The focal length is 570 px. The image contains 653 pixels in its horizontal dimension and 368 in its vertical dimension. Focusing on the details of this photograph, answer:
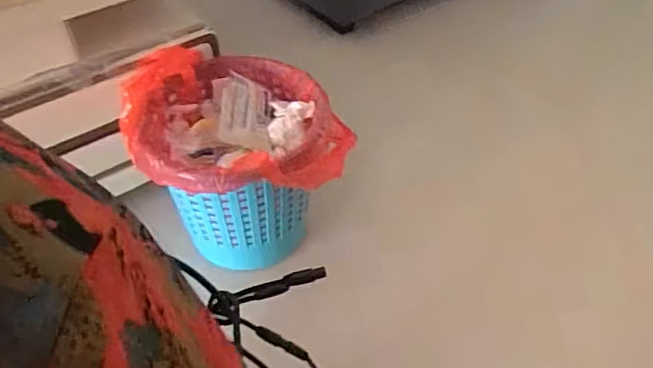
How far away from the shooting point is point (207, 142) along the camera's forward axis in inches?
32.68

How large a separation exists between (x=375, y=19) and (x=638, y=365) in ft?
3.739

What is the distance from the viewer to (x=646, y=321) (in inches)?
28.41

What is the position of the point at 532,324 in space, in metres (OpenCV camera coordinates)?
(0.279, 0.190, 0.768)

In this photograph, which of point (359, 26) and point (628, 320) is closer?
point (628, 320)

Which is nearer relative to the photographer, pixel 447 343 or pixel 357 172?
pixel 447 343

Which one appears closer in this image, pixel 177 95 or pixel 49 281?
pixel 49 281

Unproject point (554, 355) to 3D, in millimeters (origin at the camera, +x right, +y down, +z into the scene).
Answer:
(305, 229, 757)

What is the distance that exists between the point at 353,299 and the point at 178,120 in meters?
0.387

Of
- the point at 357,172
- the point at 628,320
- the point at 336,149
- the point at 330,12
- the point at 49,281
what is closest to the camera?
the point at 49,281

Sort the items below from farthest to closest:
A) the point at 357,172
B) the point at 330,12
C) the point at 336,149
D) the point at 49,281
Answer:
the point at 357,172
the point at 330,12
the point at 336,149
the point at 49,281

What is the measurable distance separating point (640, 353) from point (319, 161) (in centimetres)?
48.9

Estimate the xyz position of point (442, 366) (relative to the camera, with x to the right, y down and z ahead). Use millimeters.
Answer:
(161, 252, 785)

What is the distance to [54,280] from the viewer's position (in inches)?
4.37

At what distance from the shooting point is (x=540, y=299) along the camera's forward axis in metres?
0.777

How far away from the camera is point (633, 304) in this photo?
0.730 m

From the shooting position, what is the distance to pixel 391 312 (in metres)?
0.828

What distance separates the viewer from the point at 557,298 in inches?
30.35

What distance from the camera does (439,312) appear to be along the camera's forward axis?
81.3 cm

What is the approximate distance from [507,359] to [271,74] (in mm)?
557

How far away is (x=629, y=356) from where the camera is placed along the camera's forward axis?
72.6 cm

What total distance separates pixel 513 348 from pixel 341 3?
3.535ft

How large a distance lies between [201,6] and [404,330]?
4.092ft
